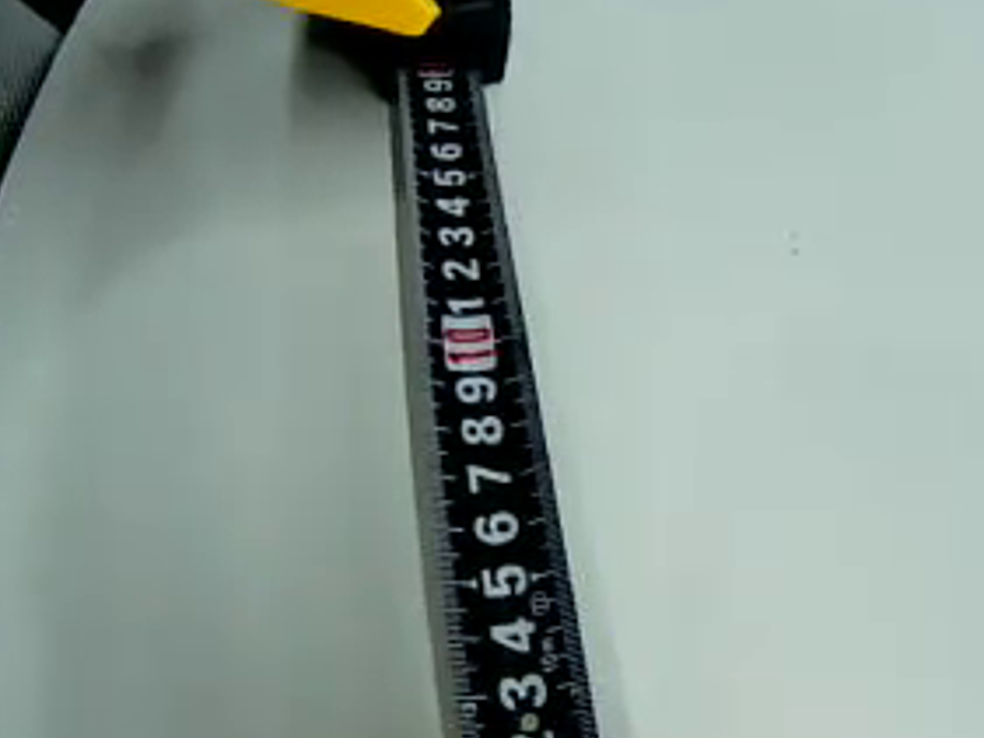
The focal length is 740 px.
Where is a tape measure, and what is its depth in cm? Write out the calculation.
Location: (509, 631)
Edge pixels: (420, 484), (548, 461)
Size in pixels = √((548 − 420)² + (484 − 461)²) = 130 px
True size ≈ 2.3 cm
Depth = focal length × true size ÷ size in pixels = 740 × 2.3 ÷ 130 = 13.1 cm
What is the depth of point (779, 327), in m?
0.161
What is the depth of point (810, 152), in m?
0.181
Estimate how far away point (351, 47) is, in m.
0.206
